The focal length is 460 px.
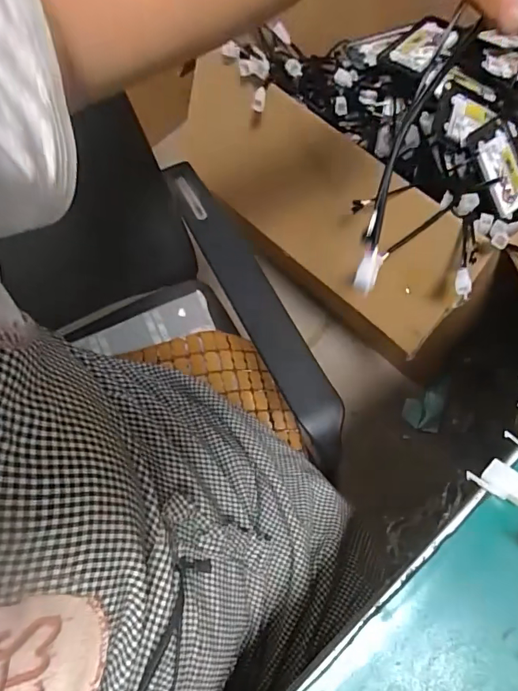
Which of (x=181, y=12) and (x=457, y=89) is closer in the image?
(x=181, y=12)

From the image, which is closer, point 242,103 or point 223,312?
point 223,312

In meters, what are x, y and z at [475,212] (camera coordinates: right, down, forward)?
(0.301, -0.166, 0.638)

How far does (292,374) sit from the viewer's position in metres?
0.468

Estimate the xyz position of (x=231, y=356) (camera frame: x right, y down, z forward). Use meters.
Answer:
(-0.029, 0.029, 0.657)

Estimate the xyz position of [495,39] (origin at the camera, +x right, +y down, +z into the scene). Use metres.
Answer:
(0.407, -0.485, 0.842)

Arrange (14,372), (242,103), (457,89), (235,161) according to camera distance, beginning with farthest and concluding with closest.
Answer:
(235,161) > (242,103) > (457,89) > (14,372)

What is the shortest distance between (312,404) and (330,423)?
0.027 metres

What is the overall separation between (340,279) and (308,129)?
231mm

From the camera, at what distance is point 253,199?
101.4cm

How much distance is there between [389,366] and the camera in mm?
1132

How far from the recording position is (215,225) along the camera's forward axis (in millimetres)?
566

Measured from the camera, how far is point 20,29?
0.241 meters

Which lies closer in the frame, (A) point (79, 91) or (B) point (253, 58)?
(A) point (79, 91)

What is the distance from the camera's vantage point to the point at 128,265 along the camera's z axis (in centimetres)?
72.0

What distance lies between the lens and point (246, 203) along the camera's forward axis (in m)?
1.030

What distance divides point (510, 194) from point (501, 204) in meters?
0.021

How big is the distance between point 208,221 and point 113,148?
0.397 ft

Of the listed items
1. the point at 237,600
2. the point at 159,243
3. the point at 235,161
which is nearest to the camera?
the point at 237,600

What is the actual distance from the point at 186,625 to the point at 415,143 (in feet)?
2.519

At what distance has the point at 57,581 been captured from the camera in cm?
18.7

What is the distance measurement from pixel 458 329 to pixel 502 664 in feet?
3.127

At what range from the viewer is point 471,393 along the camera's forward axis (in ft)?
3.433
